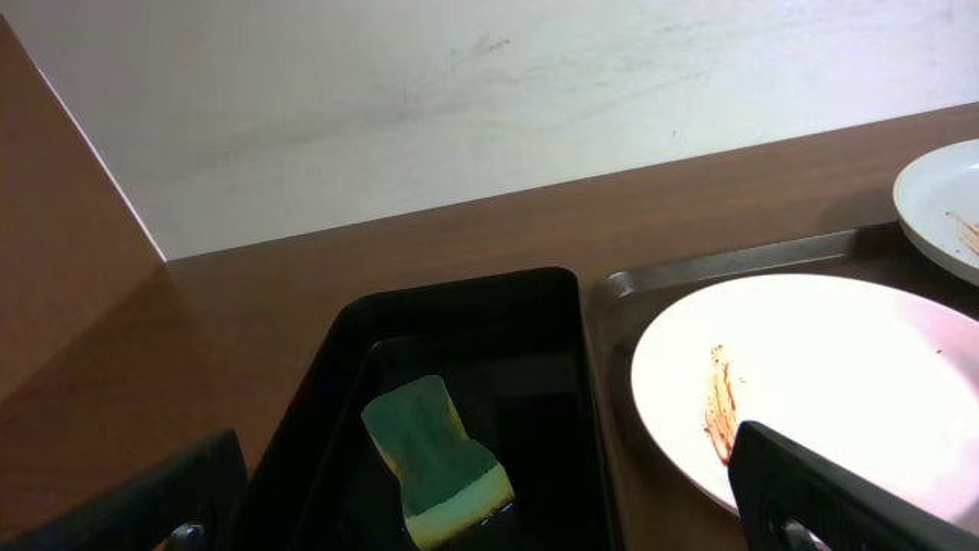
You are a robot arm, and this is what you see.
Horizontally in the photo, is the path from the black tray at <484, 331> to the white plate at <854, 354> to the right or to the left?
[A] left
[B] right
B
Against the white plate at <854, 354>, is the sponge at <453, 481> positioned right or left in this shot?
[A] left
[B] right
A
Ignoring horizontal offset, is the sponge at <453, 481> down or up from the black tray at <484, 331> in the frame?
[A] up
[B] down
B
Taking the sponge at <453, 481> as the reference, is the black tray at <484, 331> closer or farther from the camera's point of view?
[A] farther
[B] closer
A
